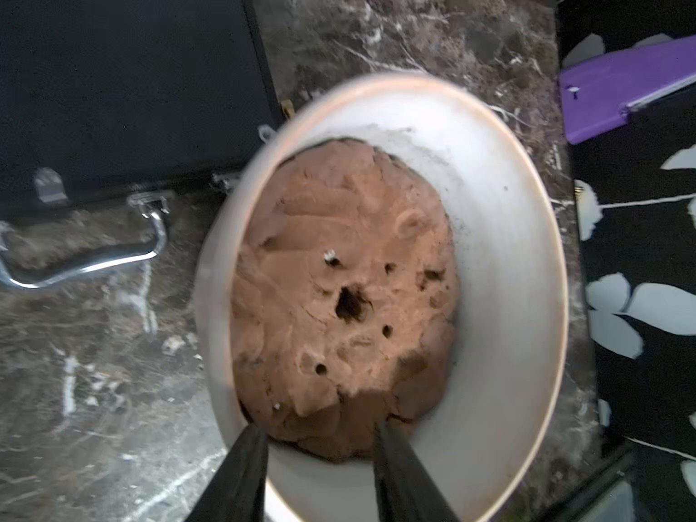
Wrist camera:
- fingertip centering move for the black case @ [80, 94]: 138 millimetres to the left / 90 millimetres up
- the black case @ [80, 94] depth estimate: 176 millimetres
